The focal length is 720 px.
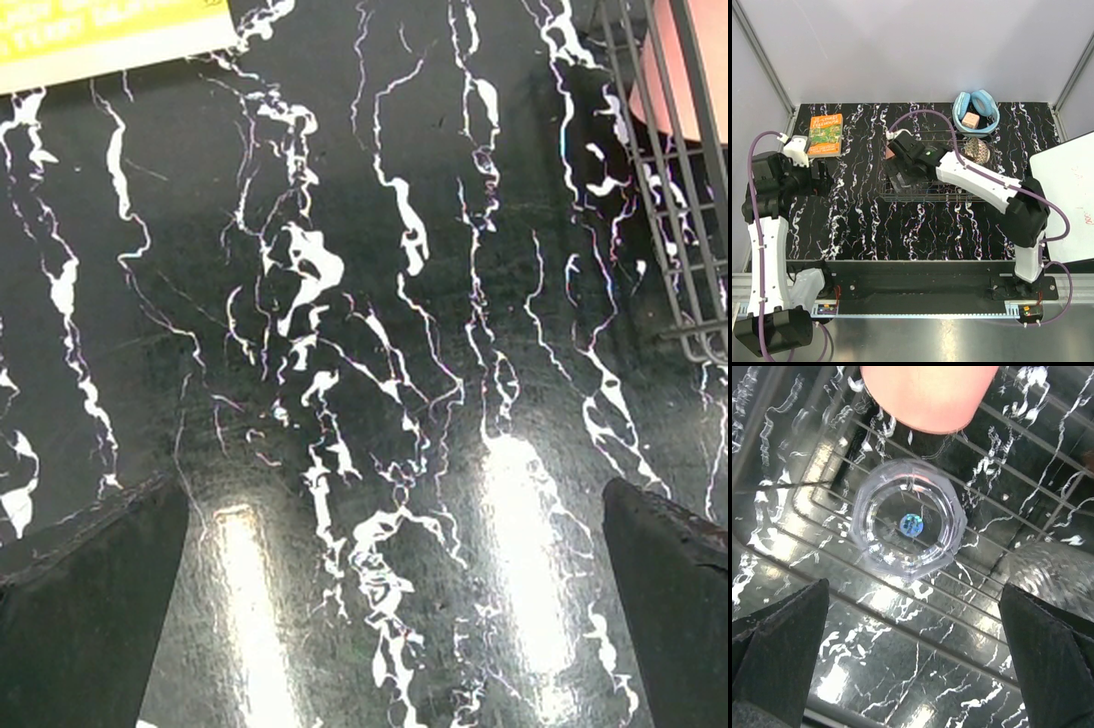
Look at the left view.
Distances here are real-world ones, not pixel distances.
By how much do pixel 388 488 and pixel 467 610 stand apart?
0.240ft

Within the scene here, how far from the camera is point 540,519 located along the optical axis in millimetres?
358

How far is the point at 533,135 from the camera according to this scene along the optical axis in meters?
0.389

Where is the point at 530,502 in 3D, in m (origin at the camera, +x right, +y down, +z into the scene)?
(0.085, 0.071, 0.359)

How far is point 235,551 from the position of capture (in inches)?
13.87

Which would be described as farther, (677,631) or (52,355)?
(52,355)

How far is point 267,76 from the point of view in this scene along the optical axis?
1.276 feet

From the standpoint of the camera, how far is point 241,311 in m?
0.370

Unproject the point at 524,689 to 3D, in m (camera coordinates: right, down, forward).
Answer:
(0.081, 0.164, 0.346)

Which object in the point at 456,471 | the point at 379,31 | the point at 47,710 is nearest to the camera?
the point at 47,710

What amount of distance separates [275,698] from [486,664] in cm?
10.5

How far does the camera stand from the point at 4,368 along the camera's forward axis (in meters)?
0.362

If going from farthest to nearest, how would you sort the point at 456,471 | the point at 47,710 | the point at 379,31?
1. the point at 379,31
2. the point at 456,471
3. the point at 47,710

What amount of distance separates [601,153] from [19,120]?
12.04 inches

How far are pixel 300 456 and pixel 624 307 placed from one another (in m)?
0.187

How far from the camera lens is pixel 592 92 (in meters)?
0.393

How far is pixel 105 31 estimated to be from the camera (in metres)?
0.364

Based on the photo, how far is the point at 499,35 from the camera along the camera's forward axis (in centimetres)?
39.7

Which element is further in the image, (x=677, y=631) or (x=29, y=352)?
(x=29, y=352)

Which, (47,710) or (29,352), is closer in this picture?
(47,710)

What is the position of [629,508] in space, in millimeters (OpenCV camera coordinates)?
(50, 27, 131)

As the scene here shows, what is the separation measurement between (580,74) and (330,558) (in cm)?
29.3

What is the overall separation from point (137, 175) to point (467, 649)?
0.293 meters
